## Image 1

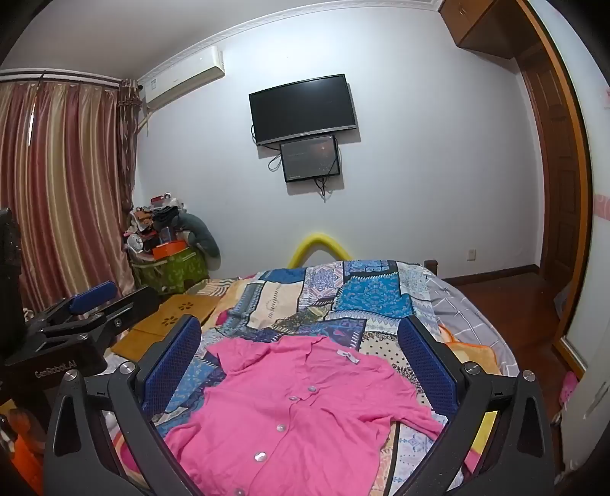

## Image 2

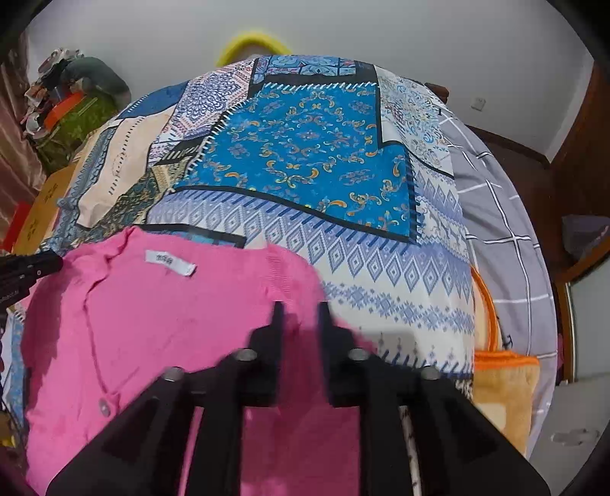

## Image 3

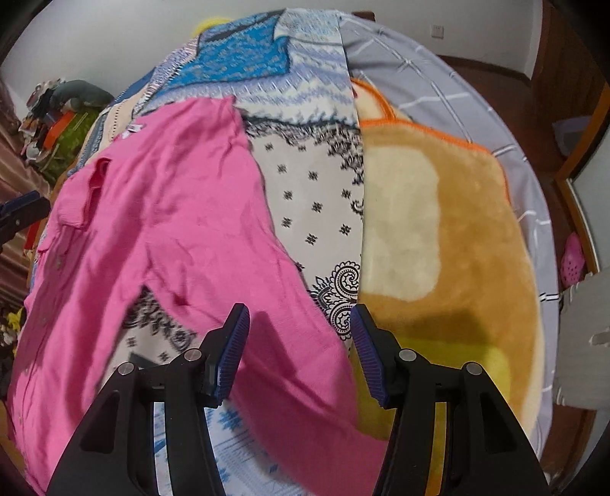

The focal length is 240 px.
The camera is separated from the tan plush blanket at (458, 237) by 0.13 m.
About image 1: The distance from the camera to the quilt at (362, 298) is 0.77 m.
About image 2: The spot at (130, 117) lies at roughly 0.39 m from the camera.
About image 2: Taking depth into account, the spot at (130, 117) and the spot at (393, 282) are 0.62 m apart.
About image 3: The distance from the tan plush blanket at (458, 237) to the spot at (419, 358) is 0.10 m.
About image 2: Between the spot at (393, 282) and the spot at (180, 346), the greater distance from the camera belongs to the spot at (393, 282).
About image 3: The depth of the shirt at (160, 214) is 0.16 m.
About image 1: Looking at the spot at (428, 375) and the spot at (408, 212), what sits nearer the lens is the spot at (428, 375).
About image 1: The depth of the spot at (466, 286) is 1.59 m.
